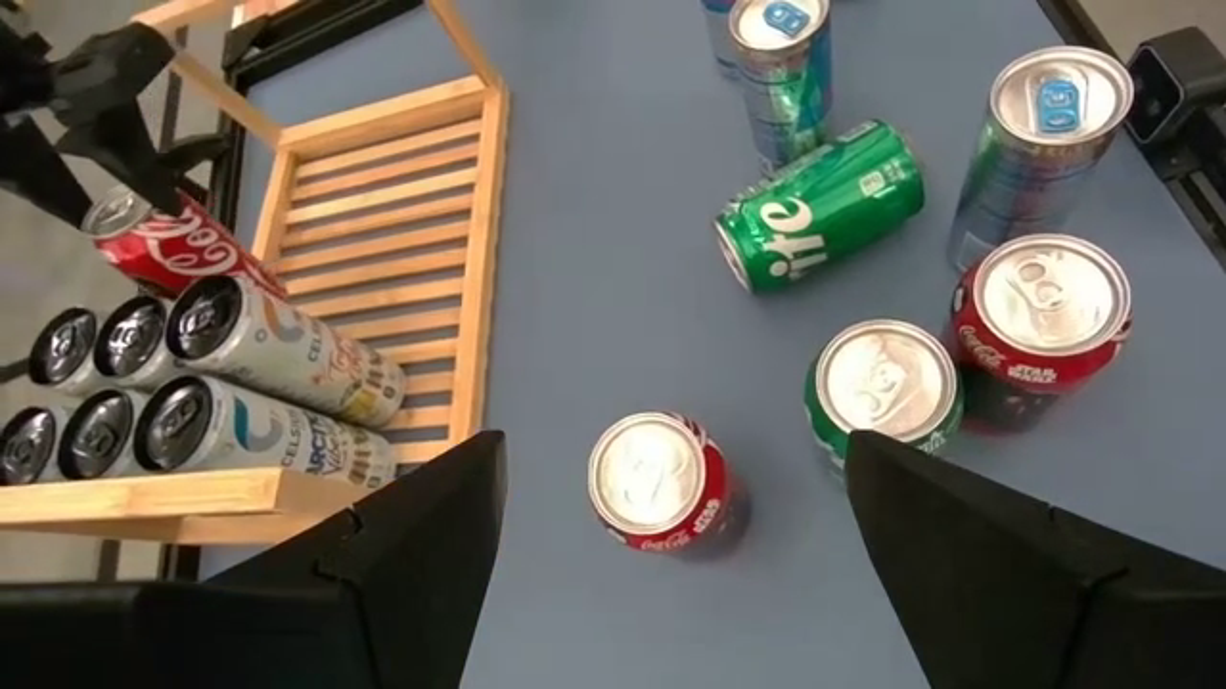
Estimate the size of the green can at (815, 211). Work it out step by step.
Actual size ≈ 12.2 cm
Edge pixels: (729, 259), (915, 157)
Size in the image = √((915 - 729)² + (259 - 157)²) = 212 px
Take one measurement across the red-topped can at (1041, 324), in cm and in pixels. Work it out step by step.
Actual size ≈ 7.0 cm
Edge pixels: (1025, 236), (1056, 398)
Size in the image = √((1056 - 1025)² + (398 - 236)²) = 165 px
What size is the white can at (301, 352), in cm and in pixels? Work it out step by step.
Actual size ≈ 15.5 cm
Edge pixels: (174, 308), (402, 387)
Size in the image = √((402 - 174)² + (387 - 308)²) = 241 px
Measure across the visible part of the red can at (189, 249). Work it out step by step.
Actual size ≈ 5.6 cm
Edge pixels: (155, 287), (216, 221)
Size in the image = √((216 - 155)² + (287 - 221)²) = 90 px
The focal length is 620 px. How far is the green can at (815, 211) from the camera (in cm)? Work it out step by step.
Depth = focal length × actual size / size in the image = 620 × 12.2 / 212 = 35.7 cm
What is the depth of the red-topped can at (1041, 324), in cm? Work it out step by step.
Depth = focal length × actual size / size in the image = 620 × 7.0 / 165 = 26.3 cm
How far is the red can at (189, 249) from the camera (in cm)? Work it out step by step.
Depth = focal length × actual size / size in the image = 620 × 5.6 / 90 = 38.6 cm
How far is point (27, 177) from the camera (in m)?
0.362
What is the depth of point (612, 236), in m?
0.479
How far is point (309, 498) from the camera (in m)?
0.296
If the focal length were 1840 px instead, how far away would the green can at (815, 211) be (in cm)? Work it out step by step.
Depth = focal length × actual size / size in the image = 1840 × 12.2 / 212 = 105.9 cm
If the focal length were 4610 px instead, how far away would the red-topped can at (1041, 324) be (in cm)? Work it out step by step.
Depth = focal length × actual size / size in the image = 4610 × 7.0 / 165 = 195.6 cm
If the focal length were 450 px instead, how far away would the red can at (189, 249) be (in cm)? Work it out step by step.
Depth = focal length × actual size / size in the image = 450 × 5.6 / 90 = 28.0 cm
